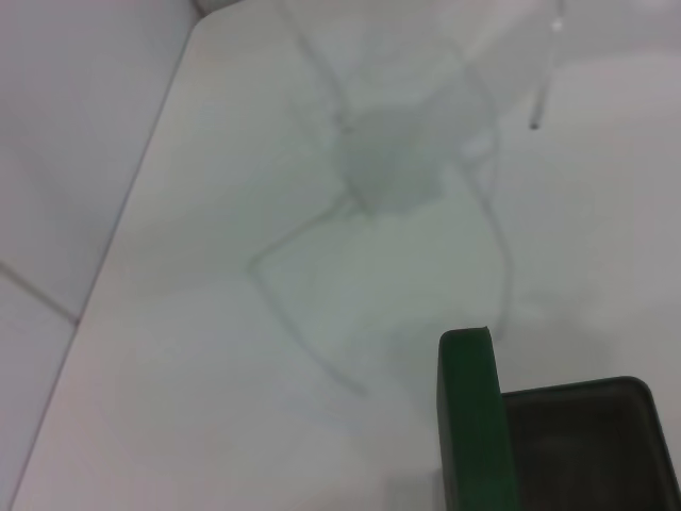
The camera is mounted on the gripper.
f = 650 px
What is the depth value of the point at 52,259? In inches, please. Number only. 18.2
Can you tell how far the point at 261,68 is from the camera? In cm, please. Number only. 58.6
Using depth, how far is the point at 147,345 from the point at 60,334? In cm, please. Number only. 7.0
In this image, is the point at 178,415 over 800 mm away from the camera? no
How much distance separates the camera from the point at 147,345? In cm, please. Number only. 44.0
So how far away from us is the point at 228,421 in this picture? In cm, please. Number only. 37.6
